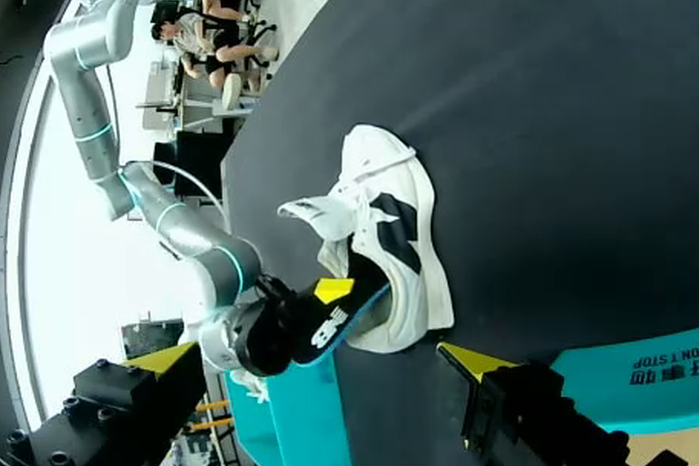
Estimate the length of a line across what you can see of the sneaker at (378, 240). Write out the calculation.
True size ~ 21.1 cm
Opposite edges: (342, 173), (427, 332)
Apparent size = sqrt((427 - 342)**2 + (332 - 173)**2) = 180 px
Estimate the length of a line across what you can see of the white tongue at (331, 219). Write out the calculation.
True size ~ 6.5 cm
Opposite edges: (298, 201), (352, 230)
Apparent size = sqrt((352 - 298)**2 + (230 - 201)**2) = 61 px
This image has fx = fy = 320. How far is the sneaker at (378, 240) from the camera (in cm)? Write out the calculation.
Depth = focal length * true size / apparent size = 320 * 21.1 / 180 = 37.5 cm
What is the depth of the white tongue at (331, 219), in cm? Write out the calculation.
Depth = focal length * true size / apparent size = 320 * 6.5 / 61 = 34.1 cm
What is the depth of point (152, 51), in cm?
344.2
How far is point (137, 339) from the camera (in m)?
2.356
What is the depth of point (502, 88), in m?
0.275
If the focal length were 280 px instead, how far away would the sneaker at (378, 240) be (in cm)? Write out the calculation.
Depth = focal length * true size / apparent size = 280 * 21.1 / 180 = 32.8 cm
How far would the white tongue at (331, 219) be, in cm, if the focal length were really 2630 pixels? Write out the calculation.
Depth = focal length * true size / apparent size = 2630 * 6.5 / 61 = 280.2 cm
